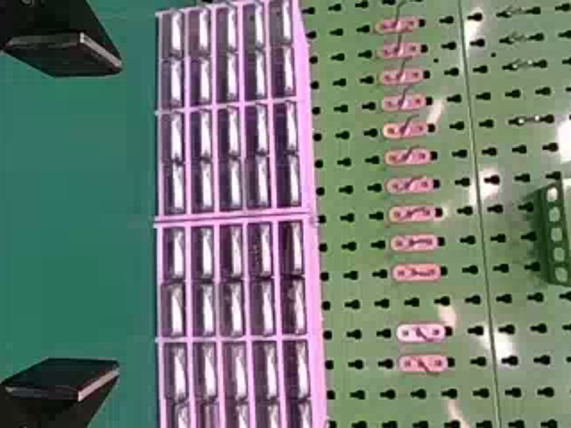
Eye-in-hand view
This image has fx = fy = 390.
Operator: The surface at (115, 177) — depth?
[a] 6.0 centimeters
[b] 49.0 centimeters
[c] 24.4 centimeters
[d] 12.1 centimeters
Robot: b
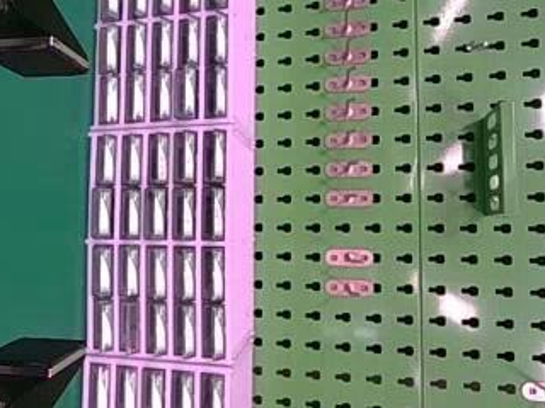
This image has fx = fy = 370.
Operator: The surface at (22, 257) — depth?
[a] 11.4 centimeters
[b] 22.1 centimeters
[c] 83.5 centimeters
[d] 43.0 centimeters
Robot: d
